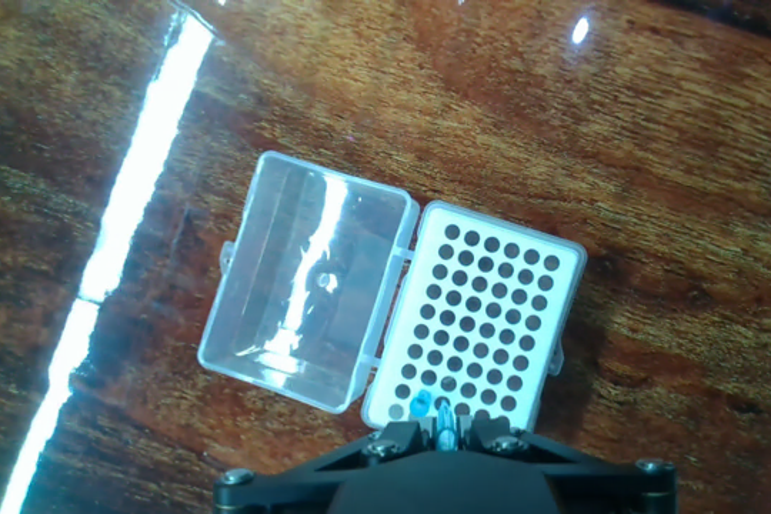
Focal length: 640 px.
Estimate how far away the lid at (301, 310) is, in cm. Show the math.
Physical size ≈ 12.8 cm
Edges: (277, 391), (342, 175)
Size in pixels = √((342 − 277)² + (391 − 175)²) = 226 px
Distance from the camera = focal length × physical size / size in pixels = 640 × 12.8 / 226 = 36.2 cm
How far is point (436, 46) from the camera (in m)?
0.379
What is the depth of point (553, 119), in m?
0.379
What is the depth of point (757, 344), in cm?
37.8
